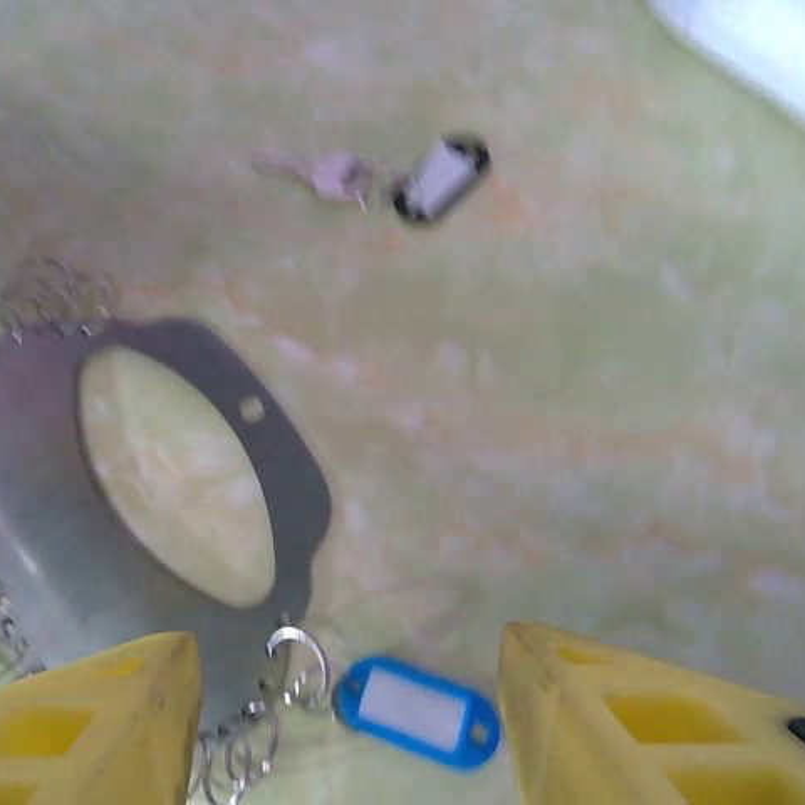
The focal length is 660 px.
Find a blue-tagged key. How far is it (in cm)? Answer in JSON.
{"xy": [416, 710], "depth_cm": 19.5}
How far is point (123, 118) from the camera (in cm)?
29.6
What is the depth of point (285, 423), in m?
0.235
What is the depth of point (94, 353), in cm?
25.3
